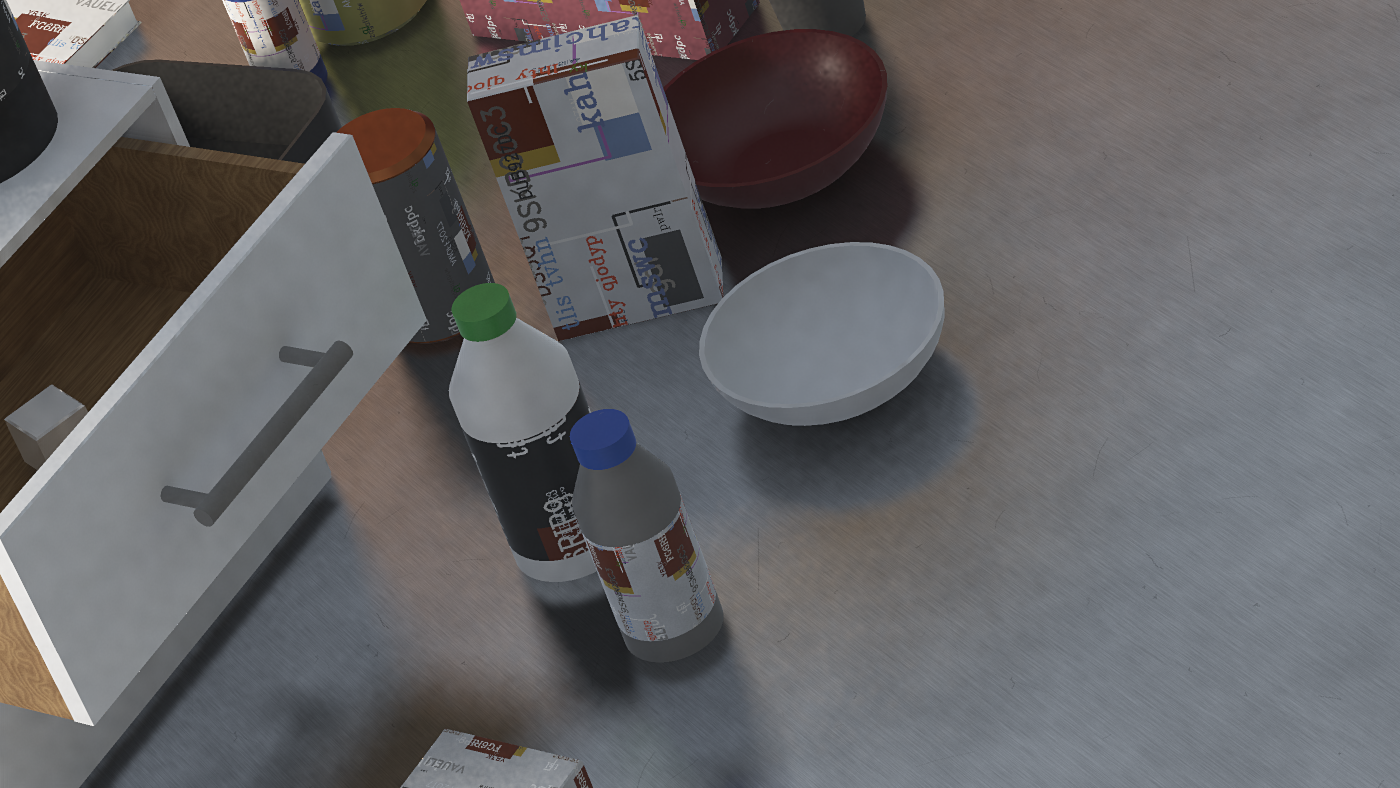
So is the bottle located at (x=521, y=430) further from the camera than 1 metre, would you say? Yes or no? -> yes
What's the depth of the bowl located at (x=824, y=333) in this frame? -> approx. 2.35 metres
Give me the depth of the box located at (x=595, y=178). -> approx. 2.34 metres
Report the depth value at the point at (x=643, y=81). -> approx. 2.30 metres
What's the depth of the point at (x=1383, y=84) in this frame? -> approx. 2.39 metres
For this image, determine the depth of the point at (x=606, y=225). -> approx. 2.36 metres
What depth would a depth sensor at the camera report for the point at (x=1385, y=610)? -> approx. 2.07 metres
